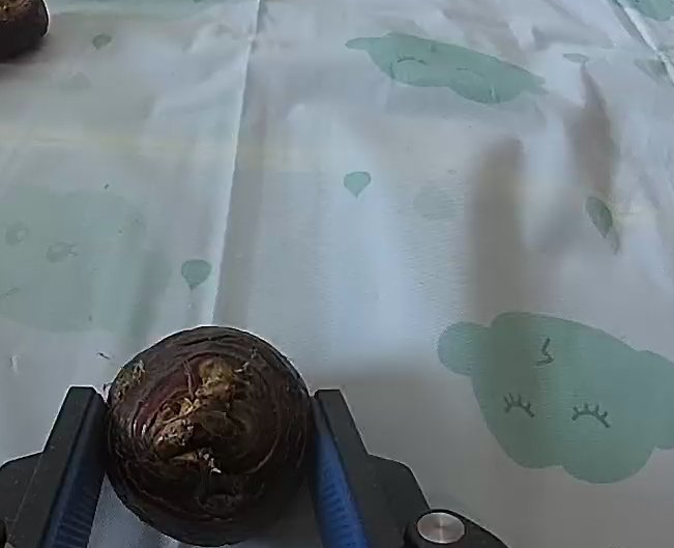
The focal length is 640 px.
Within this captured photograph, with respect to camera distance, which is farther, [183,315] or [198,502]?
[183,315]

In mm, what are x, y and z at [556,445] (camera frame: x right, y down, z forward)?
(51, 39, 137)

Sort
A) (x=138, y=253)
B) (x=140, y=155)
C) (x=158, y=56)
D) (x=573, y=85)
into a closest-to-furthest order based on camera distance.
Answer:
(x=138, y=253), (x=140, y=155), (x=158, y=56), (x=573, y=85)

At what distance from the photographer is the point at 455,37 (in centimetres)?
23.4

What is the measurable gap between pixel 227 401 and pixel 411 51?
0.537ft

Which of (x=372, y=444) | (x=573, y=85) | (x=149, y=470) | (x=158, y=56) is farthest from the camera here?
(x=573, y=85)

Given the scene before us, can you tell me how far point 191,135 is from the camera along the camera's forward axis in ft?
0.594

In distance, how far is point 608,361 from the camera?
0.153 metres

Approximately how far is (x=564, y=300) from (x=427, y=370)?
4.7cm

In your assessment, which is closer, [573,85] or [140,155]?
[140,155]

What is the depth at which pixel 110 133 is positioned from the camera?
17.8 centimetres

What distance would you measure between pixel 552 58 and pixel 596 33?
0.149ft

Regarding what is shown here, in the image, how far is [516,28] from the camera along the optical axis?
247 millimetres

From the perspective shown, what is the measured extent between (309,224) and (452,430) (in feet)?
0.213

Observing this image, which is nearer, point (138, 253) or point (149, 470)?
point (149, 470)

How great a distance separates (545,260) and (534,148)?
0.046 metres

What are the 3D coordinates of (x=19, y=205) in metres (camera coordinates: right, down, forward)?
(-0.086, -0.018, 0.157)

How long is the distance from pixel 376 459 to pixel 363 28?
0.578 feet

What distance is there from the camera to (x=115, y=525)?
0.112 m

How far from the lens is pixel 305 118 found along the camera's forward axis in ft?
0.629

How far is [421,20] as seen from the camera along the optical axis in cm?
24.0

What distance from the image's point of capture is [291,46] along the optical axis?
0.215 m

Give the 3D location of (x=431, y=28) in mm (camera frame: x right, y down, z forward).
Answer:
(40, -95, 236)
